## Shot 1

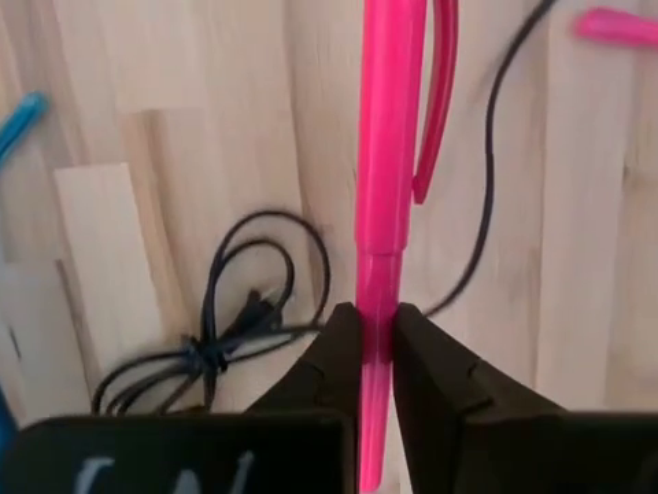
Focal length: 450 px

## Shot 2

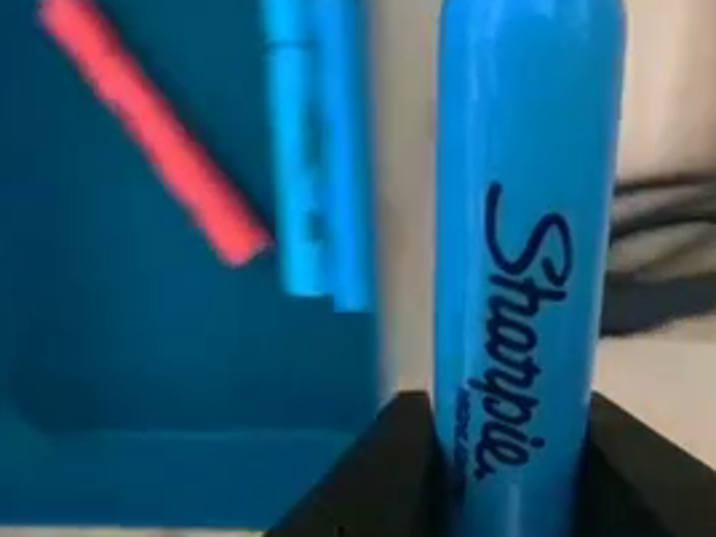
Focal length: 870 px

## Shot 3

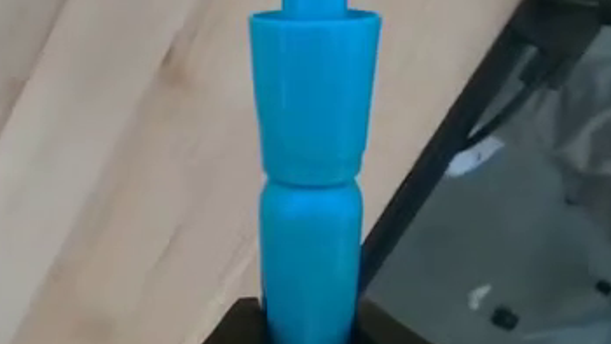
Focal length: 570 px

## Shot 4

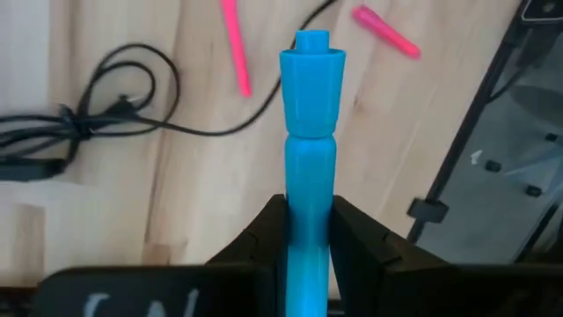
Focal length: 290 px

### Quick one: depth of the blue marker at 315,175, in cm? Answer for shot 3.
8.3 centimeters

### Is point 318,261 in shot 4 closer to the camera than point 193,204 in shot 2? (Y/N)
Y

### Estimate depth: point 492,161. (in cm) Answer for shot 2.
7.5 centimeters

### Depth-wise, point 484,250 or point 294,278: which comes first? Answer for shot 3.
point 294,278

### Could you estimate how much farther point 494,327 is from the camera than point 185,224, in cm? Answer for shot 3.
146.6 centimeters

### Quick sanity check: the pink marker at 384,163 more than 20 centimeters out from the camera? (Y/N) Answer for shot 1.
N

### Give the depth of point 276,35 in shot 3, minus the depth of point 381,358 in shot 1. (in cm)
-2.1 centimeters

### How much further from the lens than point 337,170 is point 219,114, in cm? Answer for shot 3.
19.4 centimeters

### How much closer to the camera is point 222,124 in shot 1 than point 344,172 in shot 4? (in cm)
9.5 centimeters

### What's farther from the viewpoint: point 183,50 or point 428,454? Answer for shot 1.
point 183,50

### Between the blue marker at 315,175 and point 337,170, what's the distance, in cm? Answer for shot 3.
0.3 centimeters

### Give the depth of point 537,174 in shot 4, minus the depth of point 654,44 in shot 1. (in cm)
151.7 centimeters

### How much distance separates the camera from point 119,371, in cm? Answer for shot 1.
27.3 centimeters

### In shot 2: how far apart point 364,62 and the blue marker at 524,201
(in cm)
26.2 centimeters

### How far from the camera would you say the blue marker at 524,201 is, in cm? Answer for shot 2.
7.5 centimeters

